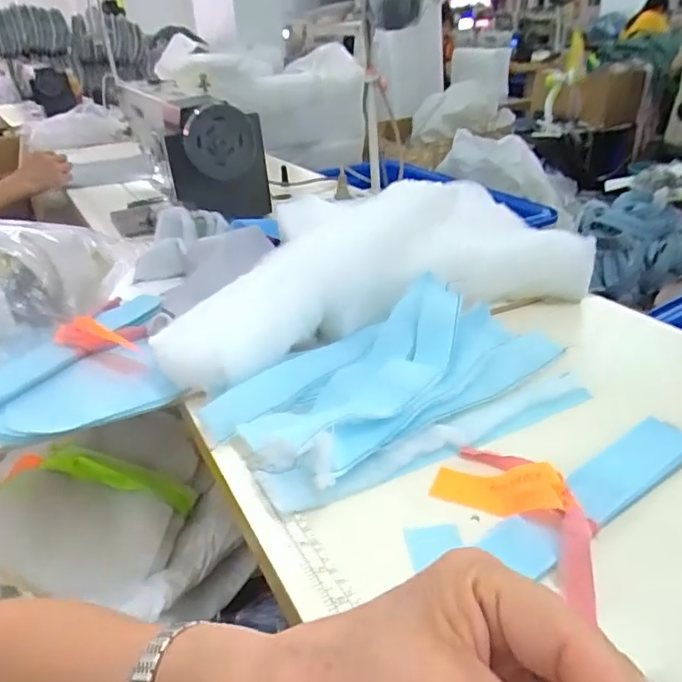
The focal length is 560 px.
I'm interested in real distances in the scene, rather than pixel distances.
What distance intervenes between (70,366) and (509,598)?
55.0cm

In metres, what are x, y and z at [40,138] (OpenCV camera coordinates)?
(-1.094, -0.738, 2.026)

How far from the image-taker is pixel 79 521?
0.651 meters

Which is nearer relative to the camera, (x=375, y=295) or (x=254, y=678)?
(x=254, y=678)

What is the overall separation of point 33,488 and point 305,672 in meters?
0.602

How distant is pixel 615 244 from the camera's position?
1.399 m

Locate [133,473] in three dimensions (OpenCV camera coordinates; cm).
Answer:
(-24.9, 15.9, 66.9)

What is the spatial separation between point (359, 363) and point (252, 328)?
0.115m

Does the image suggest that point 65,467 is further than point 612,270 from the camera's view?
No

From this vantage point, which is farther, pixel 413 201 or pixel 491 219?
pixel 491 219

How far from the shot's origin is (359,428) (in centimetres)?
46.3

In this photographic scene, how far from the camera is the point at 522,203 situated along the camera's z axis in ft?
4.750

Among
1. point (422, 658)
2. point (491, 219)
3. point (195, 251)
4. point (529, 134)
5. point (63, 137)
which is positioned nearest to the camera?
point (422, 658)

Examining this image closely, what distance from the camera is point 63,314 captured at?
2.071 feet

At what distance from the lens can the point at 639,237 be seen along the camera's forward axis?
53.83 inches

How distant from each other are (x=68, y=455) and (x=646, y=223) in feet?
4.476

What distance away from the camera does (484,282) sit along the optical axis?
655mm

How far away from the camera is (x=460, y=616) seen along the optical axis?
15.8cm

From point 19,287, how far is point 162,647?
0.542 m

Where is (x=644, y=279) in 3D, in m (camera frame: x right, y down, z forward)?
(0.733, -0.148, 1.345)

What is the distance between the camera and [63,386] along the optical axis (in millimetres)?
563

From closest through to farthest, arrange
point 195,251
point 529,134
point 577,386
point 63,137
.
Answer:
point 577,386 < point 195,251 < point 63,137 < point 529,134

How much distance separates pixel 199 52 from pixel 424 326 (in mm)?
1653
